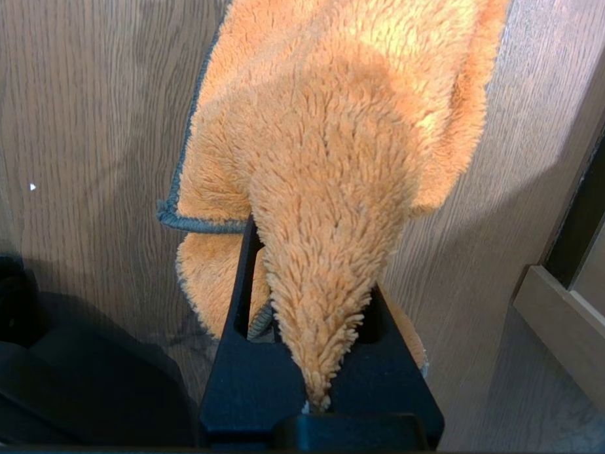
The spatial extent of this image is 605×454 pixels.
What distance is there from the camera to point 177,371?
1.843 feet

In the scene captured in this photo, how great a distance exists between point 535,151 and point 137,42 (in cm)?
41.3

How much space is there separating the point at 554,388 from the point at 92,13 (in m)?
0.712

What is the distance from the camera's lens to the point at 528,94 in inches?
16.66

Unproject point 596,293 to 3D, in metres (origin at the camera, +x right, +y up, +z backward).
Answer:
(0.287, -0.066, -0.432)

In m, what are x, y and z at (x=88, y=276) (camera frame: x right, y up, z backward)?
(-0.270, -0.063, -0.498)

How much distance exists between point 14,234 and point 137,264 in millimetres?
154

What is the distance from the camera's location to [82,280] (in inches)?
19.71

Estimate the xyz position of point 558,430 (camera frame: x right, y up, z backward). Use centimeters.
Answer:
(36.2, -28.8, -61.9)

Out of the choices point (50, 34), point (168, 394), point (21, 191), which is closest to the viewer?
point (50, 34)

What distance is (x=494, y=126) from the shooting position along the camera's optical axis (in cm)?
43.3

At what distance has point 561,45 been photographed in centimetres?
40.6

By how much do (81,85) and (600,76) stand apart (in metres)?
0.508

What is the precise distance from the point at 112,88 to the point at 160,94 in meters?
0.049

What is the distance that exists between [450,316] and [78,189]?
0.469 meters

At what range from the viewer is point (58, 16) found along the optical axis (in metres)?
0.370

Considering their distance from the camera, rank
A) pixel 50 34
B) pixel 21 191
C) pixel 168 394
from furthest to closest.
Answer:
pixel 168 394, pixel 21 191, pixel 50 34

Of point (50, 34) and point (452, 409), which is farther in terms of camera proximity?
point (452, 409)

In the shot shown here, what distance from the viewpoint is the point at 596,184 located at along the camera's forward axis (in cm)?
44.4

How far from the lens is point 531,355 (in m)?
0.561

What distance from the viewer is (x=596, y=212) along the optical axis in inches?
17.30

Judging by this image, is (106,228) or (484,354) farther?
(484,354)
